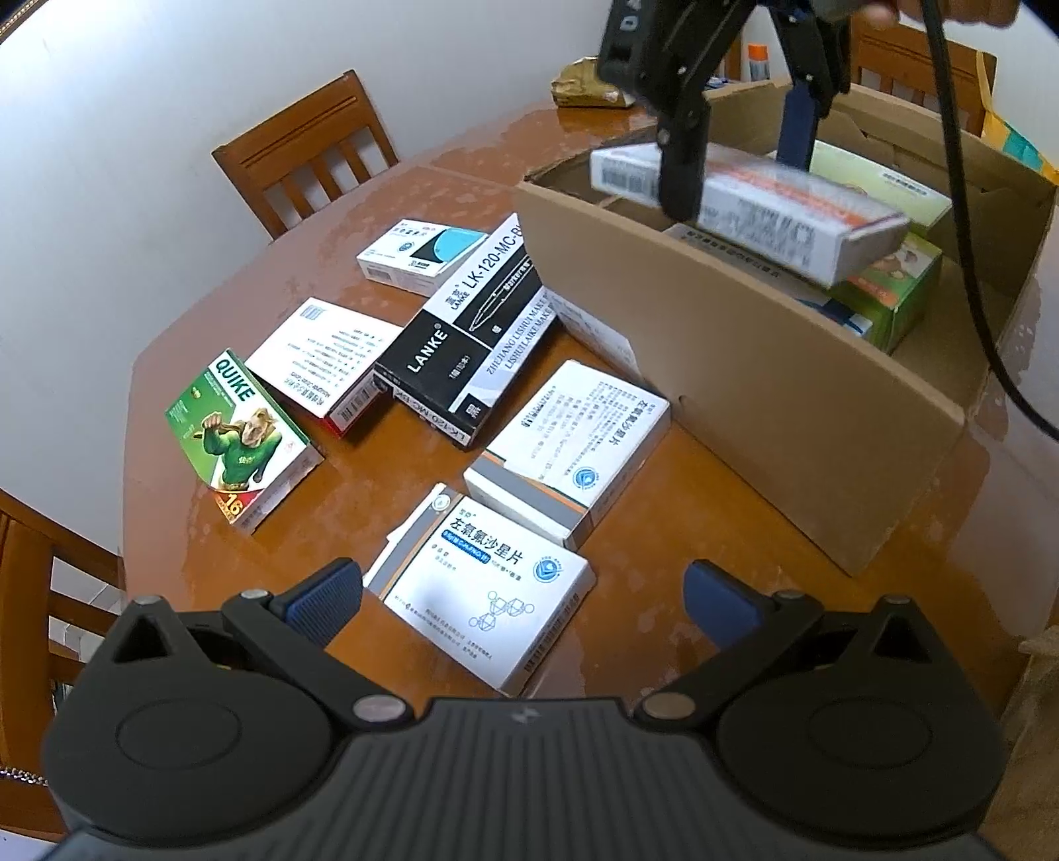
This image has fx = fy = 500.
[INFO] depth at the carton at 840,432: 0.119 metres
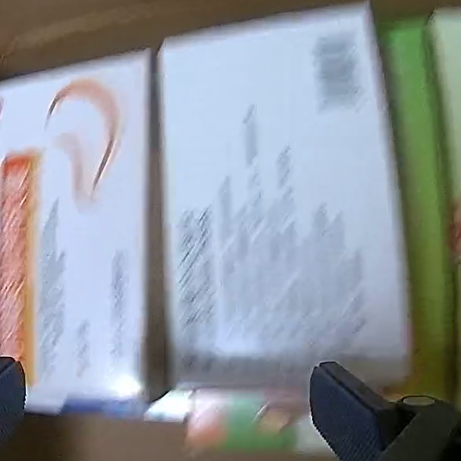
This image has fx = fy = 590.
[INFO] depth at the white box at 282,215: 0.173 metres
